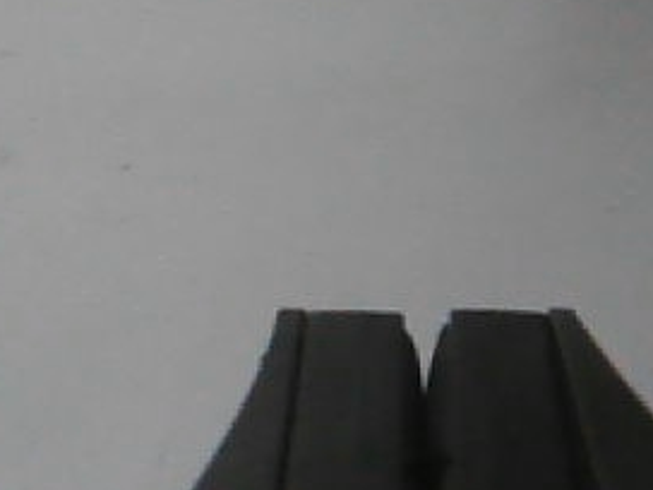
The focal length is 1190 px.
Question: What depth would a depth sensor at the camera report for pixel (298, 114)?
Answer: 7.5 feet

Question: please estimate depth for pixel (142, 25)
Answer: 9.2 feet

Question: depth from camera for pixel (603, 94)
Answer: 7.1 feet

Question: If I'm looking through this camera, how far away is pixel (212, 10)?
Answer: 9.3 feet

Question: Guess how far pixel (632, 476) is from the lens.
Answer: 0.3 feet

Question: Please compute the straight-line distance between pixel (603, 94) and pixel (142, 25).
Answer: 3.8 feet

